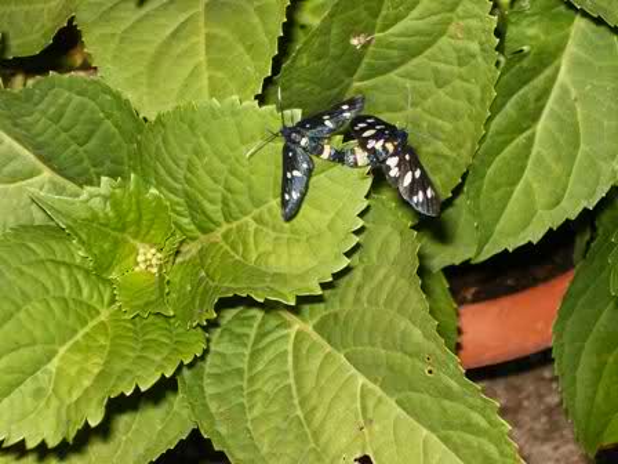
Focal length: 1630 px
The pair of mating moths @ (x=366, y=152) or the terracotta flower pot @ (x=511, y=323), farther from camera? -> terracotta flower pot
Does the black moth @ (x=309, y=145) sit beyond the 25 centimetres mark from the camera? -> Yes.
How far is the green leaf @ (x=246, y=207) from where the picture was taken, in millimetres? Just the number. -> 342
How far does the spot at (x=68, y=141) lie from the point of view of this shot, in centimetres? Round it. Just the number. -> 35
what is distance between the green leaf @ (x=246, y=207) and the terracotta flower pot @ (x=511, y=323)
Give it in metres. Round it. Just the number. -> 0.12
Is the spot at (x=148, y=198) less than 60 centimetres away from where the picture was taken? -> Yes.
